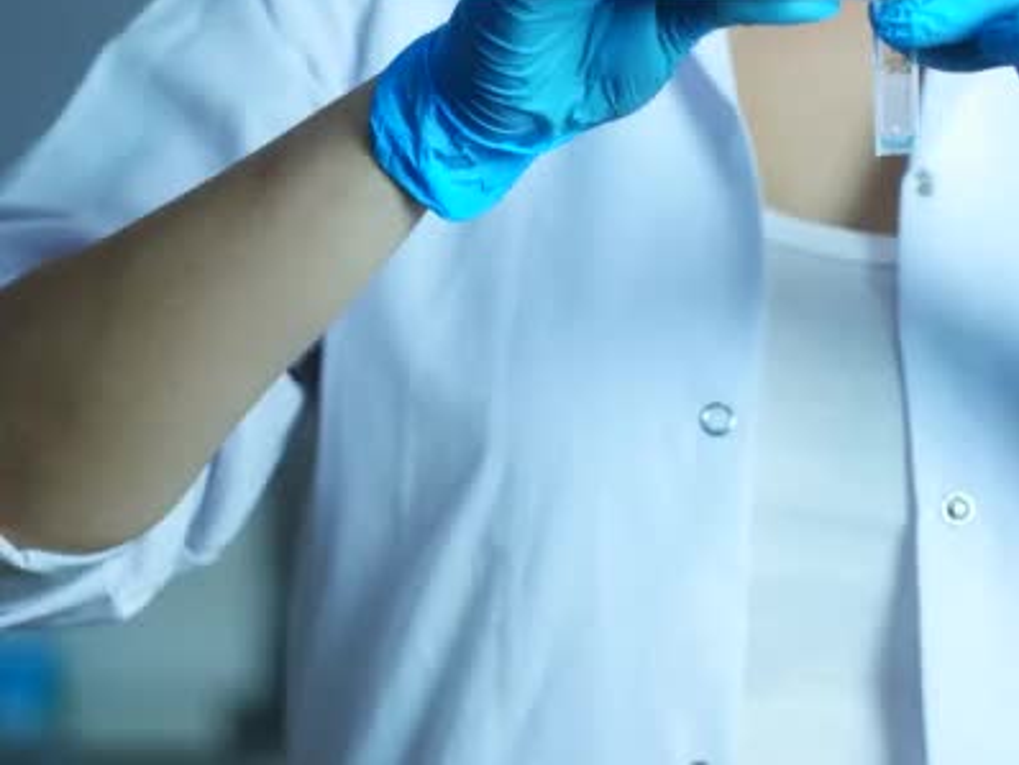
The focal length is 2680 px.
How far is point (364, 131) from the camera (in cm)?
80.0
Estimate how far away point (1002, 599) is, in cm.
88.4
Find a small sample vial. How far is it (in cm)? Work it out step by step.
Position in the image: (894, 101)
Edges: (892, 47), (897, 154)
Span in the image = √((897 − 892)² + (154 − 47)²) = 107 px
Actual span ≈ 3.4 cm
Depth = focal length × actual span ÷ span in the image = 2680 × 3.4 ÷ 107 = 85.2 cm
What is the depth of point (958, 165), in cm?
92.9
